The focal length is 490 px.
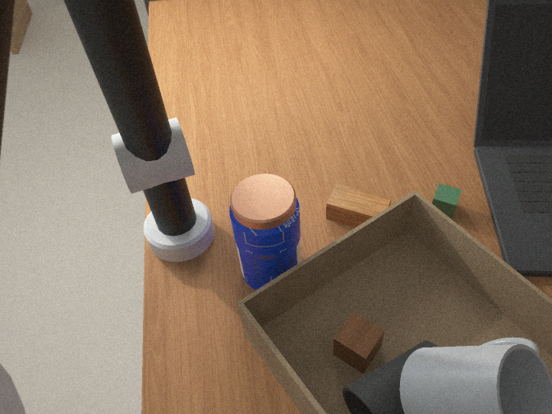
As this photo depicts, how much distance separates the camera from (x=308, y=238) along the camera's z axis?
65.4 centimetres

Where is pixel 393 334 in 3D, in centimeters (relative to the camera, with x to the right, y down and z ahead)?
(13.5, 14.6, 55.2)

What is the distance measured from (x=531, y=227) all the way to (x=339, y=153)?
291mm

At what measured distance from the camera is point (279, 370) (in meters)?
0.49

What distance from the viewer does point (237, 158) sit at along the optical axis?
767 mm

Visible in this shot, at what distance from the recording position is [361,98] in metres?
0.85

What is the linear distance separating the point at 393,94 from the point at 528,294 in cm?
45.4

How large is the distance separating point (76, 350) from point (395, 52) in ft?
4.35

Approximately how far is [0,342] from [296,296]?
1.44m

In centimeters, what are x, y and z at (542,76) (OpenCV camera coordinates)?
(38.8, -18.9, 69.5)

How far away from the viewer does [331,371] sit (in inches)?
20.82

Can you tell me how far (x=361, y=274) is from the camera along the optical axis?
60.7 cm

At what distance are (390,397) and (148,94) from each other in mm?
356

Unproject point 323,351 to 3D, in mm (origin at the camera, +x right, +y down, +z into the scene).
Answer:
(53, 162, 544)

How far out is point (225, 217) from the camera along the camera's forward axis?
688 millimetres

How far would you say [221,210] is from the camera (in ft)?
2.29

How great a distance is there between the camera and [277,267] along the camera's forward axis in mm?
555
